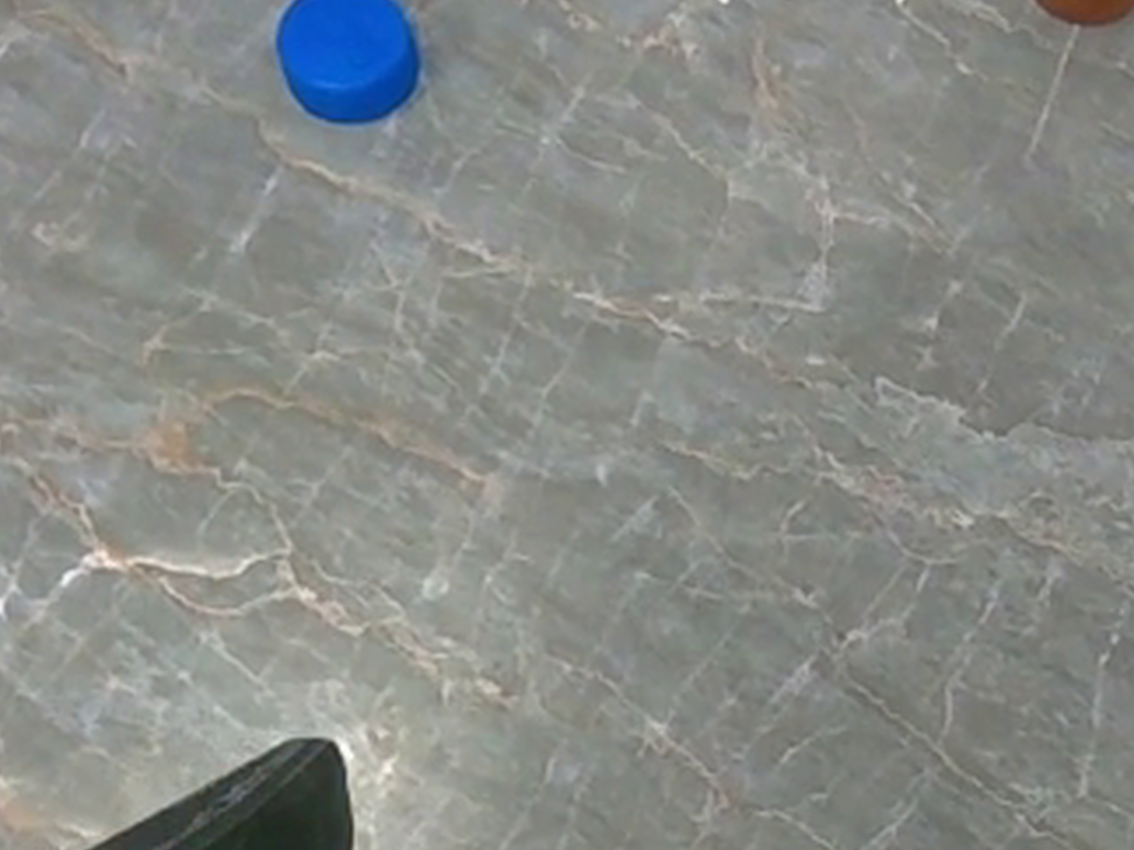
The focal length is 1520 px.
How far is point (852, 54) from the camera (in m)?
0.352
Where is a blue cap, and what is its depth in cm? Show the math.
Location: (348, 50)
Edge pixels: (278, 52), (421, 52)
Apparent size = 421 − 278 = 143 px
Actual size ≈ 3.1 cm
Distance from the camera = focal length × actual size ÷ apparent size = 1520 × 3.1 ÷ 143 = 33.0 cm
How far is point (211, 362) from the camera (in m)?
0.320
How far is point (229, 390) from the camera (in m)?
0.319
